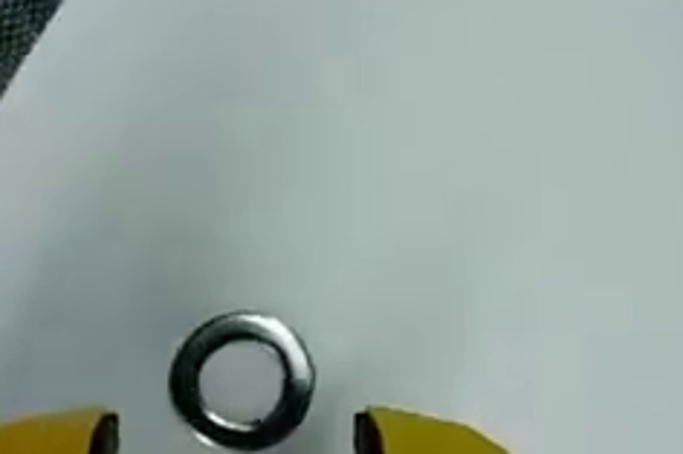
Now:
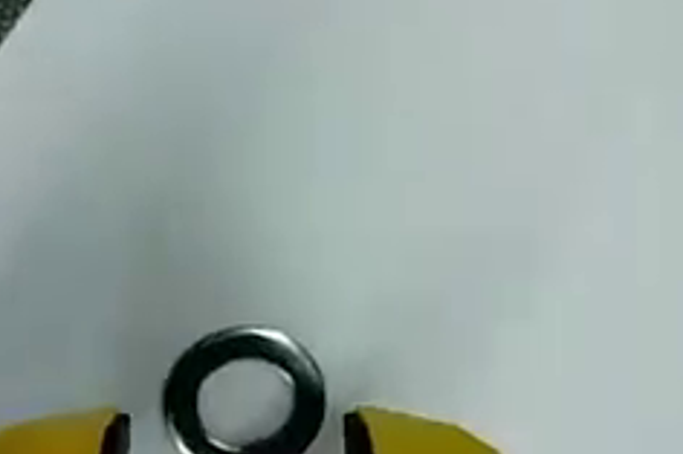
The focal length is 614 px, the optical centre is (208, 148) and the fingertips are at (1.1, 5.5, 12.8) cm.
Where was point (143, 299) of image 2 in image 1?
[147, 301]
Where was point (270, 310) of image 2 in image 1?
[260, 299]
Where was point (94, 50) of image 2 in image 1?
[87, 87]
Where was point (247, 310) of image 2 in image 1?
[239, 299]
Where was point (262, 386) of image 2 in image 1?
[255, 365]
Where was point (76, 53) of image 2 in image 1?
[72, 90]
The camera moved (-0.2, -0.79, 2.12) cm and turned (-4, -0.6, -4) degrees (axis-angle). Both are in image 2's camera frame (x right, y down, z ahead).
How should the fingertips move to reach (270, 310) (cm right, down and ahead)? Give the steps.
In image 1: (260, 299)
Lens distortion: small
Without the rotation = (260, 299) rotated by (4, 0.6, 4) degrees = (257, 258)
Disparity in y = 258 - 310 = -52 px
Pixels from centre = 258 - 148 = 110 px
Depth = (focal length * move down - pixels from centre * move ahead) / disparity = (614 * (-0.79) - 110 * 2.12) / (-52) = (-485.06 - 233.2) / (-52) = -718.26 / (-52) = 13.8 cm
Right of the camera: about 1.4 cm
Down from the camera: about 3.8 cm
From the fingertips = (right, down, depth) - fingertips = (1.4, 3.8, 13.8) - (1.1, 5.5, 12.8) = (0.3, -1.7, 1.0) cm
Would the fingertips close on that exact spot? maybe
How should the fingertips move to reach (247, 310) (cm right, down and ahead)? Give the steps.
In image 1: (239, 299)
Lens distortion: small
Without the rotation = (239, 299) rotated by (4, 0.6, 4) degrees = (236, 256)
Disparity in y = 256 - 310 = -54 px
Pixels from centre = 256 - 148 = 108 px
Depth = (focal length * move down - pixels from centre * move ahead) / disparity = (614 * (-0.79) - 108 * 2.12) / (-54) = (-485.06 - 228.96) / (-54) = -714.02 / (-54) = 13.2 cm
Right of the camera = (x - centre x) * depth / focal length = (247 - 208) * 13.2 / 614 = 0.8 cm
Down from the camera = (y - centre y) * depth / focal length = (310 - 148) * 13.2 / 614 = 3.5 cm
From the fingertips = (right, down, depth) - fingertips = (0.8, 3.5, 13.2) - (1.1, 5.5, 12.8) = (-0.3, -2.0, 0.4) cm
Would the fingertips close on that exact spot? no
